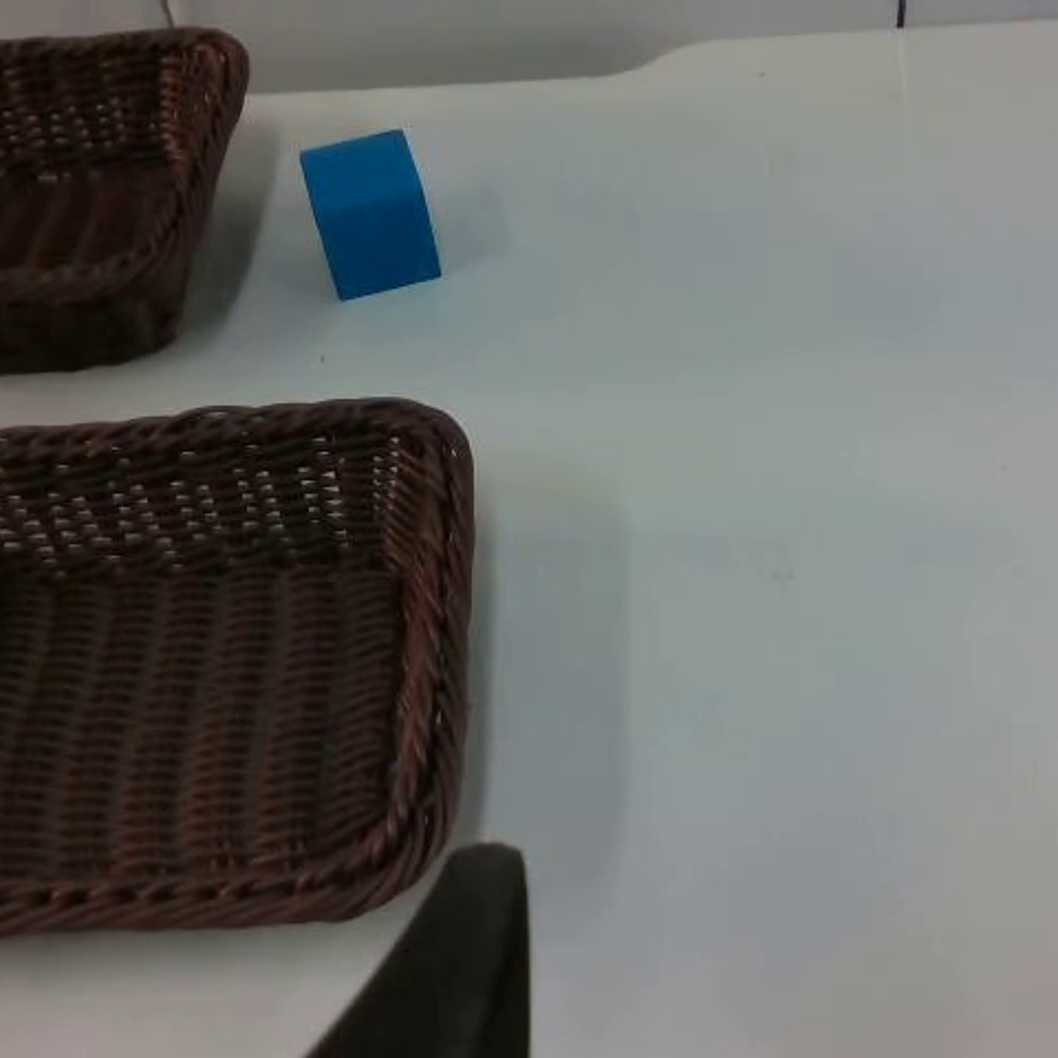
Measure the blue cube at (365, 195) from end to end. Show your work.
True size ≈ 6.6 cm
Opposite edges: (352, 140), (389, 288)
Size in pixels = √((389 − 352)² + (288 − 140)²) = 153 px
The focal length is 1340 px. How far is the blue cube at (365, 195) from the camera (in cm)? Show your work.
Depth = focal length × true size / size in pixels = 1340 × 6.6 / 153 = 57.8 cm
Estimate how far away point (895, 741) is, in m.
0.443
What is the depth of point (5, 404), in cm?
59.6
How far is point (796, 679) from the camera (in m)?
0.463
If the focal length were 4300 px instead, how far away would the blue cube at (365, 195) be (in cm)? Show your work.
Depth = focal length × true size / size in pixels = 4300 × 6.6 / 153 = 185.5 cm
